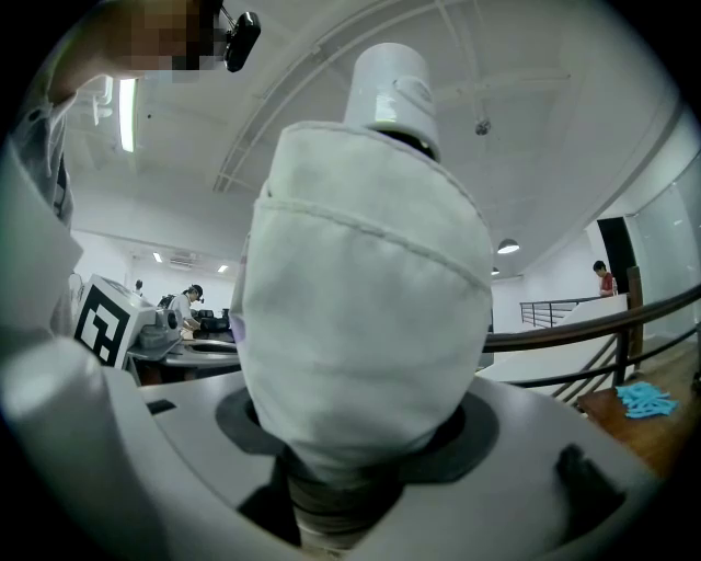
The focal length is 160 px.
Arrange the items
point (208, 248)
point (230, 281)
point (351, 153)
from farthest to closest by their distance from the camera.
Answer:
1. point (230, 281)
2. point (208, 248)
3. point (351, 153)

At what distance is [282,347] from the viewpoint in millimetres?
50

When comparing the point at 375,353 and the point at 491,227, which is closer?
the point at 375,353

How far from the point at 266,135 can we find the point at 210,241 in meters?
2.320

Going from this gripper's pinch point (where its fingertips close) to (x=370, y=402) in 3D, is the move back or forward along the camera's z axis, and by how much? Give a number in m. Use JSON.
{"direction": "back", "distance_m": 0.058}

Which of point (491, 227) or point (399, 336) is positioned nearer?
point (399, 336)

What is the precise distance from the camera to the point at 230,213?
2902 mm

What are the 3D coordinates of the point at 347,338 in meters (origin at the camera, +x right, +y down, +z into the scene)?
(-0.001, 0.018, 0.049)

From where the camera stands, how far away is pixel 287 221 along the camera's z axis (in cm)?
4.8

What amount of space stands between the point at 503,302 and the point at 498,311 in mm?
369

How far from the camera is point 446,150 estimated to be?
211.6 cm

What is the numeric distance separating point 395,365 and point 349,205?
53mm

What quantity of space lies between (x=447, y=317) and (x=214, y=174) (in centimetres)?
386.5

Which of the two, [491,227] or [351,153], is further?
[491,227]

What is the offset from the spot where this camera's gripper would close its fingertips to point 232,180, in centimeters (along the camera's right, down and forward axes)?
(-223.6, -192.6, 232.5)

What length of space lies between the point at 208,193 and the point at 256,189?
1060 mm

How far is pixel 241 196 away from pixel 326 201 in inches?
163.26

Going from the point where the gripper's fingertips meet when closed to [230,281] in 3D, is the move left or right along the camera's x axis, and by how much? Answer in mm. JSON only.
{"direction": "left", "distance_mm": 3875}

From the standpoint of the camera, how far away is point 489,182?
98.25 inches

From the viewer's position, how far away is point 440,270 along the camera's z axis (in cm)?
5.0

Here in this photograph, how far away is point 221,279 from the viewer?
4.407 metres

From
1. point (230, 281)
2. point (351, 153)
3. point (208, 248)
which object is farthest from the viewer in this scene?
point (230, 281)

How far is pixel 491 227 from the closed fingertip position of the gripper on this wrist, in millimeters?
5433

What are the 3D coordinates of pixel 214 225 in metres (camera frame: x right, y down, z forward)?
(-2.834, -1.125, 2.727)

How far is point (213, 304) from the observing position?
4198mm

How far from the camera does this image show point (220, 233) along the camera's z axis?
285.8 cm

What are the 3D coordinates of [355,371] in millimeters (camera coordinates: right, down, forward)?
(1, 29, 49)
